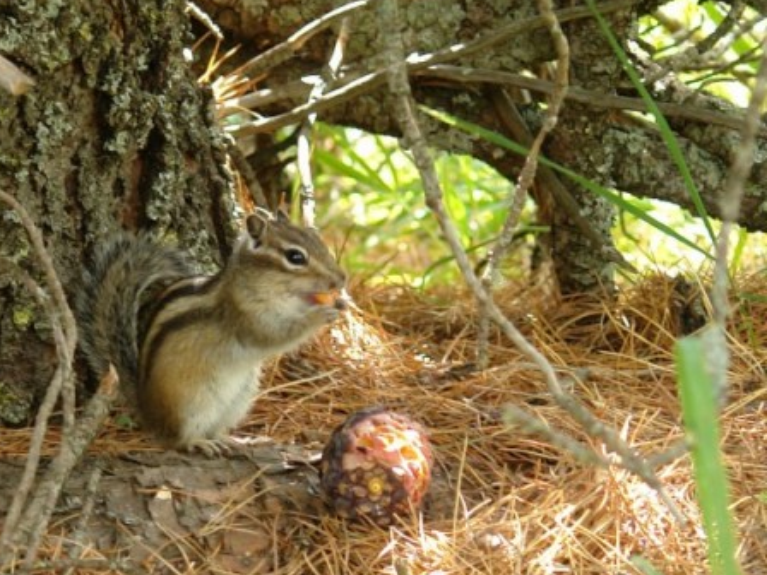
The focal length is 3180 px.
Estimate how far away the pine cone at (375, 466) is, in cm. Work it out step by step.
Endpoints: (379, 407), (379, 525)
Physical size ≈ 4.6 cm
Size in pixels = 525 - 407 = 118 px
Distance = focal length · physical size / size in pixels = 3180 · 4.6 / 118 = 124.0 cm
